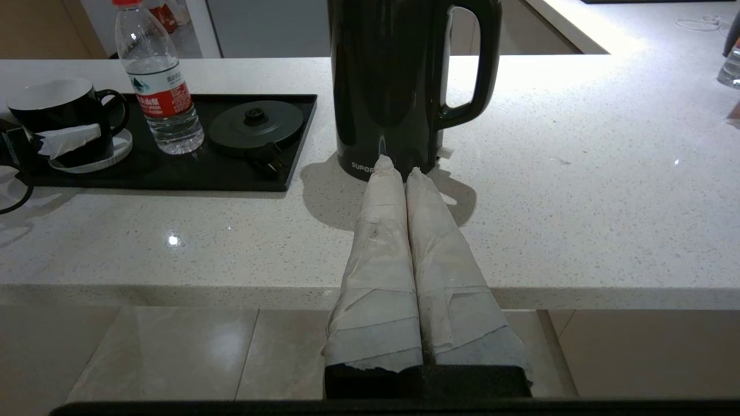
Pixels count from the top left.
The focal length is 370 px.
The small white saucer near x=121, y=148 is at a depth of 51.0 centimetres.
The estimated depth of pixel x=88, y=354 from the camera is 116.9 centimetres.
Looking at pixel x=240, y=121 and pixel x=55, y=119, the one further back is pixel x=240, y=121.
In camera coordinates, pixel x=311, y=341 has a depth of 119.6 centimetres.
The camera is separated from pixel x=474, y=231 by 40.0 centimetres.
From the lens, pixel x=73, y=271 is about 37.3 centimetres away.
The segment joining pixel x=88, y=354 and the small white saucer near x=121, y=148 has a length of 102.6 centimetres.
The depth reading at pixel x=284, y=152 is 51.5 centimetres.
